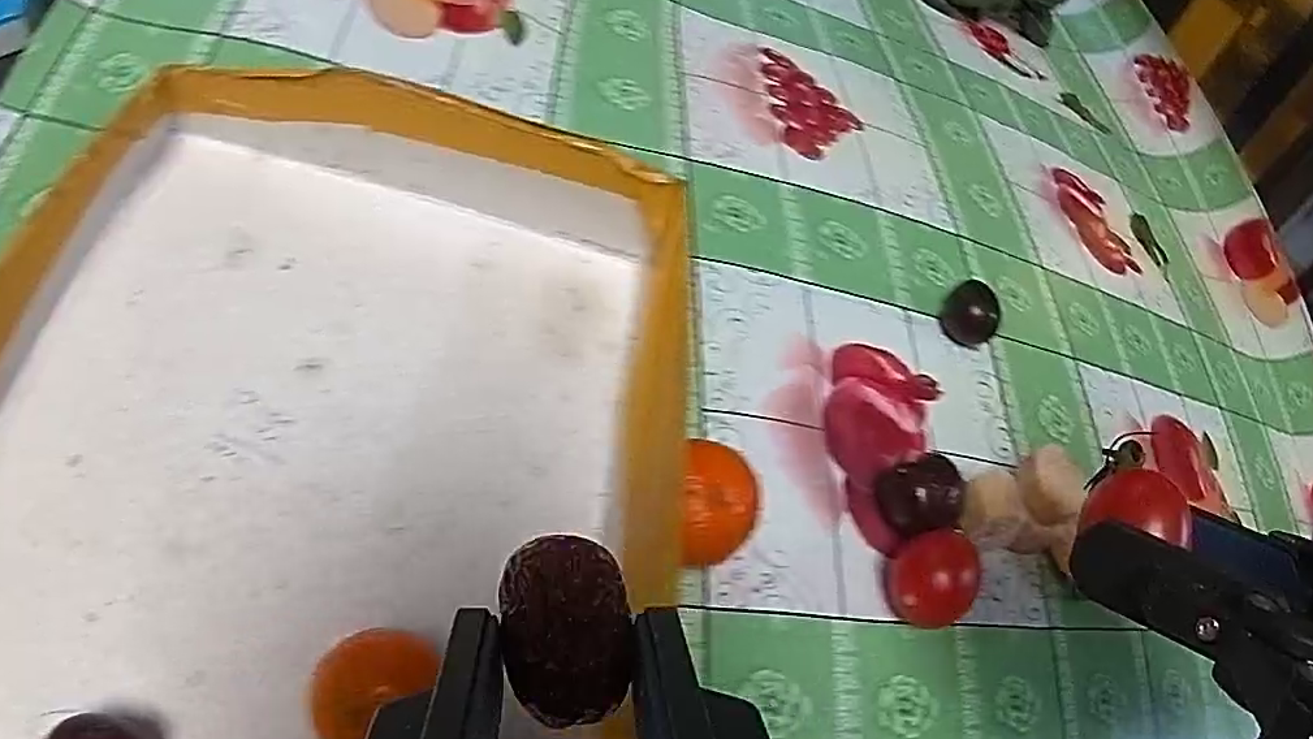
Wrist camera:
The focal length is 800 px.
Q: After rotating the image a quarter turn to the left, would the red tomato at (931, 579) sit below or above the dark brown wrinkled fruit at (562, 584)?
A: above
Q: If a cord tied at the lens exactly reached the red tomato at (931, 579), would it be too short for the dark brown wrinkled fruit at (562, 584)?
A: no
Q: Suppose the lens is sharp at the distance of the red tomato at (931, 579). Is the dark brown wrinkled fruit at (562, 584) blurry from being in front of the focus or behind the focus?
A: in front of the focus
